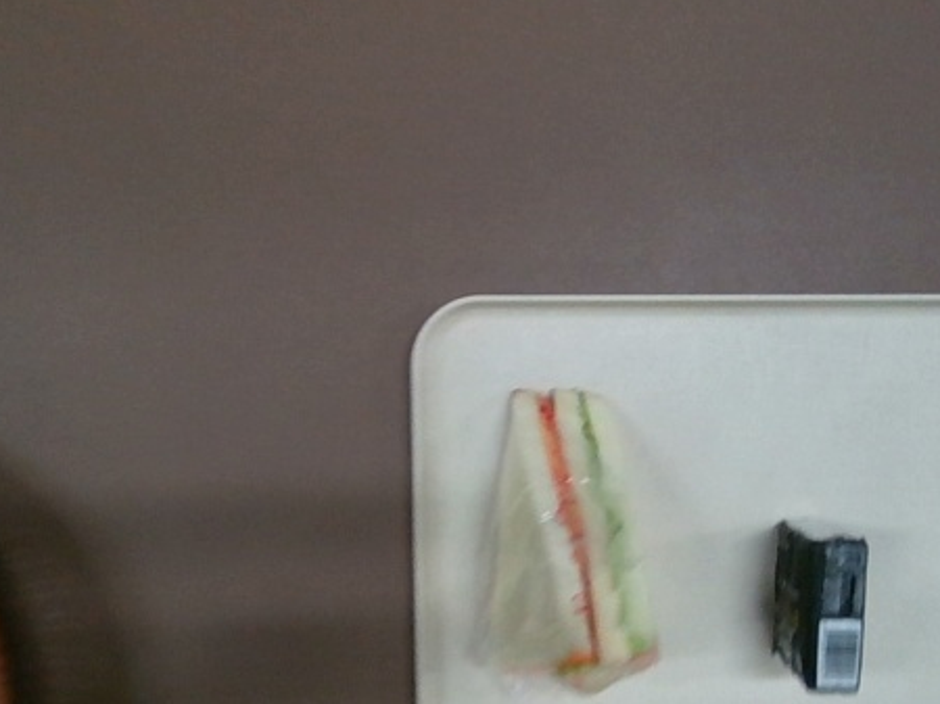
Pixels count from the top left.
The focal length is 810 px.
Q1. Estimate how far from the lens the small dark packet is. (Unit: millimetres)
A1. ~367 millimeters

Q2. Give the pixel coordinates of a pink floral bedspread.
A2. Not in view

